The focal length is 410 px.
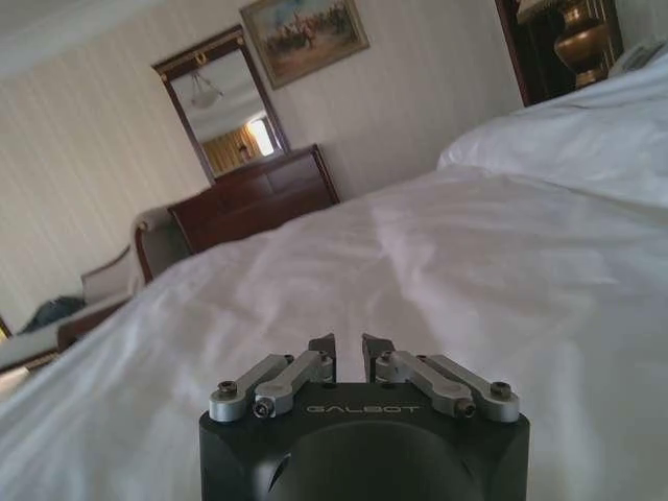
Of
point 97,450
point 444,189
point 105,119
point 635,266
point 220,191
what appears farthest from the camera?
point 105,119

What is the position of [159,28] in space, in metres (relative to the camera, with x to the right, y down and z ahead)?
(-1.274, -1.689, 3.031)

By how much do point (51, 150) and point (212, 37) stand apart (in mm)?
1616

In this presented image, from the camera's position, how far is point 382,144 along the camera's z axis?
3.184m

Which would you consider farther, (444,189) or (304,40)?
(304,40)

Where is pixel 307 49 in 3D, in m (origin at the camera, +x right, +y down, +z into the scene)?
(-0.163, -1.522, 3.023)

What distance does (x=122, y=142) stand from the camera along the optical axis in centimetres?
324.9

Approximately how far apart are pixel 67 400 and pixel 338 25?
310.2 centimetres

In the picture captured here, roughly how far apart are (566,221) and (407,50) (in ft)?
9.749

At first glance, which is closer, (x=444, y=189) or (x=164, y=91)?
(x=444, y=189)

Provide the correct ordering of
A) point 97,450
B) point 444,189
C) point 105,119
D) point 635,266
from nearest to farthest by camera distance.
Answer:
point 635,266 < point 97,450 < point 444,189 < point 105,119

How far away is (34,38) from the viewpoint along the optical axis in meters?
3.068

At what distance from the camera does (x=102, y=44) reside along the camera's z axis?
307.0 centimetres

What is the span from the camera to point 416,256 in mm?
524

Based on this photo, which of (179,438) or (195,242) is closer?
(179,438)

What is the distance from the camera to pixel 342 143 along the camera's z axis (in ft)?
10.477

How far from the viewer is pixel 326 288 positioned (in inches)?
21.78

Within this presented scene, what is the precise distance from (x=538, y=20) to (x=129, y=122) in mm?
3068

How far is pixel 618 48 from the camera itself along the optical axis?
1926mm

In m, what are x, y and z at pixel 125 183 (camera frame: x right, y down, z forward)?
(-1.667, -0.580, 3.328)

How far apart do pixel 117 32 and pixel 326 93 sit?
163.4cm

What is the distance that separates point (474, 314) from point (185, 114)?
325.0 cm

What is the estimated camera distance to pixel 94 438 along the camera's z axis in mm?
397
